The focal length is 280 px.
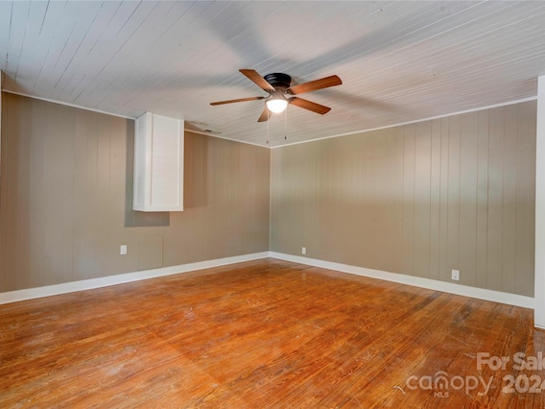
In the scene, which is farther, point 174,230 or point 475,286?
point 174,230

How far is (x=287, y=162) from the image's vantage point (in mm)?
6005

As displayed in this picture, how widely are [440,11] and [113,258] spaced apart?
456 cm

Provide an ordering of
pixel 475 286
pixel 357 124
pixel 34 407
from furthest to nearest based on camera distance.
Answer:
pixel 357 124, pixel 475 286, pixel 34 407

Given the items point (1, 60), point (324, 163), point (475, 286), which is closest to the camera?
point (1, 60)

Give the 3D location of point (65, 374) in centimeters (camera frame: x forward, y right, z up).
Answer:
(193, -144, -119)

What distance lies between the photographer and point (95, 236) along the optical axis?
12.8ft

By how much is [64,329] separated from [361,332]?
2.79 metres

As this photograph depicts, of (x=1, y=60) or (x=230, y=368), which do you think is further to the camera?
(x=1, y=60)

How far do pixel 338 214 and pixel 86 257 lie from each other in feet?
13.2

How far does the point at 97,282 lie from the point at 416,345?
398 cm

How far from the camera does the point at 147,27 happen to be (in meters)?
2.01

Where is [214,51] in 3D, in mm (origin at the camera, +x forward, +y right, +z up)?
(2300, -481, 1264)

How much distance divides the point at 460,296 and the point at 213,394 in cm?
347

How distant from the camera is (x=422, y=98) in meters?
3.32

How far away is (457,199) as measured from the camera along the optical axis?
12.6 feet

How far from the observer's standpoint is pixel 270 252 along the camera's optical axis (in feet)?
20.7

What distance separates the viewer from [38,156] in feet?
11.3

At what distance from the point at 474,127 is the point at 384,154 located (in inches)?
47.7

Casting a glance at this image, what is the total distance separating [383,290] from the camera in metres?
3.97

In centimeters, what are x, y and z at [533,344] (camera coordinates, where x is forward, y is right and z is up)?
(245, 225, -121)

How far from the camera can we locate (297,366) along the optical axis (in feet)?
6.83
